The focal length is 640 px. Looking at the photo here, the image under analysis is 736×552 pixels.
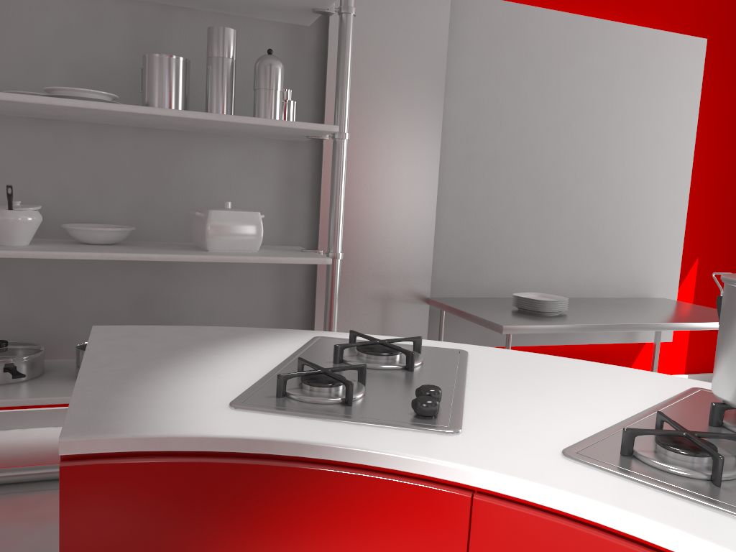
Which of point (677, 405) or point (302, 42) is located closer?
point (677, 405)

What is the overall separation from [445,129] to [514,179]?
1.57 ft

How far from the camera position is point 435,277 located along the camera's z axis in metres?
3.31

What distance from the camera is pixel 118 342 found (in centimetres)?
114

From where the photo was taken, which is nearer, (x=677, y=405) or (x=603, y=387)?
(x=677, y=405)

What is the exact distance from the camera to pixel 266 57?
2.39 m

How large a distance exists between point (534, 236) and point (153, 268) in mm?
1980

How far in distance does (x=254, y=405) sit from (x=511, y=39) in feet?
9.69

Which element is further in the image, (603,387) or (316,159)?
(316,159)

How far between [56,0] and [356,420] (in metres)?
2.52

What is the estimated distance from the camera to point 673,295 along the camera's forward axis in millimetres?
3874

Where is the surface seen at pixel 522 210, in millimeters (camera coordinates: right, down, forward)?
(834, -354, 3433)

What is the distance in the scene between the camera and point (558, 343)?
3628 millimetres

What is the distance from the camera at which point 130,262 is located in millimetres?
2789

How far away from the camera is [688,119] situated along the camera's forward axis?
374 centimetres

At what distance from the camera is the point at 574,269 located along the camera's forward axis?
3.60 metres

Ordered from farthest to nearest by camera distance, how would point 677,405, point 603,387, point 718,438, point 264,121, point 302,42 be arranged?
point 302,42 > point 264,121 > point 603,387 > point 677,405 > point 718,438

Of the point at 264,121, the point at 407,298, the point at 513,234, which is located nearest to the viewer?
the point at 264,121

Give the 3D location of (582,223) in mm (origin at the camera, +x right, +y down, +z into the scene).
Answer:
(1204, -297, 3578)

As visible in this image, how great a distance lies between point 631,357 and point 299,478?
12.9ft

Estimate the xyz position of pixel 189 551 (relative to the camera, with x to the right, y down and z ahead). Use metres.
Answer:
(-0.21, 0.32, 0.74)

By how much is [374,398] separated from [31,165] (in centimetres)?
230

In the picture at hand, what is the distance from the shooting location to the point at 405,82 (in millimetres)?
3038
